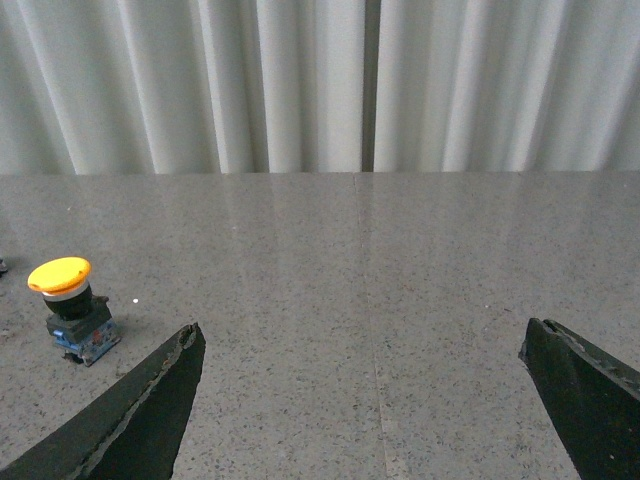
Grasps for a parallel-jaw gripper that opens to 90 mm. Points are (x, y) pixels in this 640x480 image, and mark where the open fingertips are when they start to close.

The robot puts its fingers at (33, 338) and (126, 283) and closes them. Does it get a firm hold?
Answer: Yes

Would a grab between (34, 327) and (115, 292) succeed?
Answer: Yes

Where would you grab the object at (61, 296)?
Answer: [[36, 323], [102, 284]]

